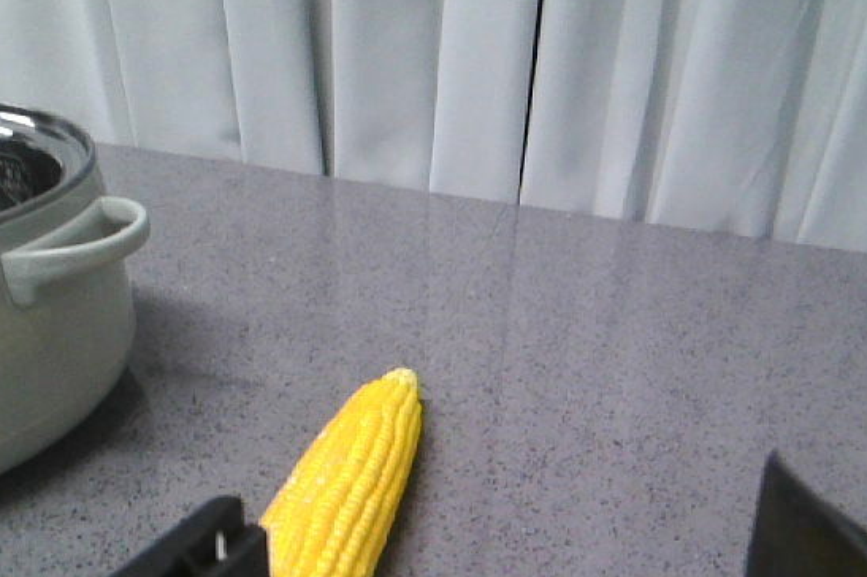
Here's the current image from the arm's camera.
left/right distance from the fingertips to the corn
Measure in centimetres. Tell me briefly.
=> Maybe 6.9 cm to the left.
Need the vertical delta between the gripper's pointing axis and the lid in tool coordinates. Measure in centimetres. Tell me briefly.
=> Nudge it 1.2 cm up.
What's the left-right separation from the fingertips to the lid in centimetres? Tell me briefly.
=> 24.7 cm to the left, approximately.
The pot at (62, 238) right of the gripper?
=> Nope.
